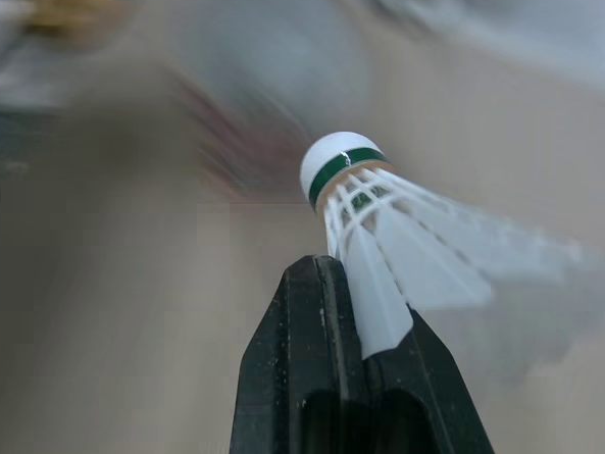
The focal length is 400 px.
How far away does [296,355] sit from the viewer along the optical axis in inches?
2.38

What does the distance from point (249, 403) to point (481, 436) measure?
0.032 m

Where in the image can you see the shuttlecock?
(392, 230)

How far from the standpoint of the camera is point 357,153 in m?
0.109

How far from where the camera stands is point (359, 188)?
101 mm

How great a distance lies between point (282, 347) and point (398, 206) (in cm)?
5.4

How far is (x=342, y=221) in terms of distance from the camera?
3.80 inches

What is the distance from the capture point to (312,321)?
0.216 ft

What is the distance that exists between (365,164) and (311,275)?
0.043 metres

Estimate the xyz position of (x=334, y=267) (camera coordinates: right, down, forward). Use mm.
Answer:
(6, 8, 79)

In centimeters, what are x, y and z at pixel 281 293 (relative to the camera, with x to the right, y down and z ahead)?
(-0.4, 1.2, 7.2)

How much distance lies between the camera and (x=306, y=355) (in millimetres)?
60

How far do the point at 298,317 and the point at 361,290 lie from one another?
0.014 m

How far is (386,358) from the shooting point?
0.061 m

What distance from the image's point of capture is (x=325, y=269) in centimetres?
7.9
